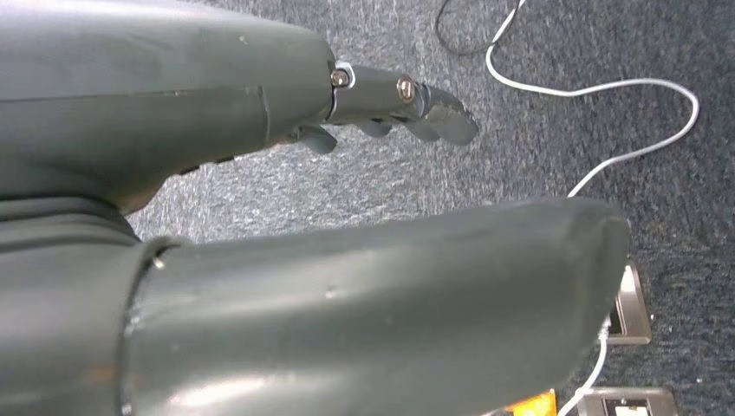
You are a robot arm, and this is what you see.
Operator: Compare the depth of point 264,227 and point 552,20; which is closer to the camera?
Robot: Point 552,20, by the look of it.
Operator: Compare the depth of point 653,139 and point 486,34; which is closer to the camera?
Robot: Point 653,139, by the look of it.
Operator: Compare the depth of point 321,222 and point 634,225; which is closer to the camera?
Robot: Point 634,225, by the look of it.
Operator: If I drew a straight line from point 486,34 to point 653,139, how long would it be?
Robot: 276 mm or so.
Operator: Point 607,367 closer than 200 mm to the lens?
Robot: No
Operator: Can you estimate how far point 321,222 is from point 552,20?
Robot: Somewhere around 466 mm.
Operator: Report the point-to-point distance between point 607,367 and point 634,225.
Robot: Roughly 176 mm in a straight line.
